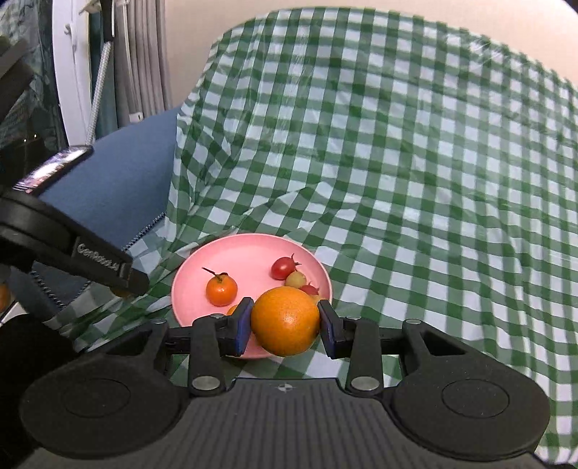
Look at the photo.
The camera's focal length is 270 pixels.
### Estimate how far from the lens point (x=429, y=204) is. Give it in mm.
Its depth is about 481 millimeters.

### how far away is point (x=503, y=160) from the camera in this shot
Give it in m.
0.44 meters.

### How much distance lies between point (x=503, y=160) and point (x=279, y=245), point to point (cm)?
Roughly 53 centimeters.

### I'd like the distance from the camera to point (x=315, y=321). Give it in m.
Depth: 0.12 meters.

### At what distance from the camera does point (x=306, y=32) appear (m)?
The depth is 0.51 meters.

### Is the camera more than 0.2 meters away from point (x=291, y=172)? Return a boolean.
true

